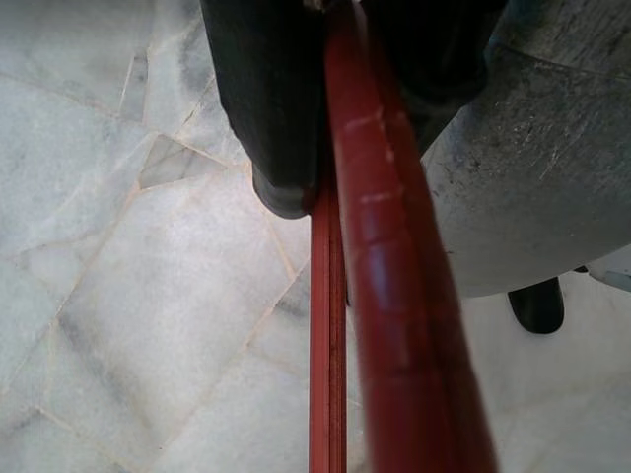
Prompt: Compute the depth of pixel (186, 312) in camera coordinates. Reply in plain English.
Response: The depth of pixel (186, 312) is 58.1 centimetres.

Prompt: what depth is pixel (277, 299) at
Reply in plain English.
Response: Pixel (277, 299) sits 58.2 centimetres from the camera.

Prompt: How far from the camera would you say pixel (21, 360) is? Reply in plain English.
Response: The camera sees pixel (21, 360) at a depth of 58.0 centimetres.

Prompt: I need to know which is nearer the camera, pixel (117, 97) or pixel (27, 434). Reply in plain English.
Response: Between pixel (117, 97) and pixel (27, 434), the one that comes first in depth is pixel (27, 434).

Prompt: So is pixel (100, 242) further from the camera than 40 centimetres, would you say?
Response: Yes

Prompt: Checking: how far is pixel (117, 97) from pixel (186, 312)? Reply in plain English.
Response: Between pixel (117, 97) and pixel (186, 312), the distance is 37.7 centimetres.

Prompt: Tell me the distance from the viewpoint to pixel (240, 314). Reply in plain English.
Response: Seen from the camera, pixel (240, 314) lies at a depth of 57.9 centimetres.

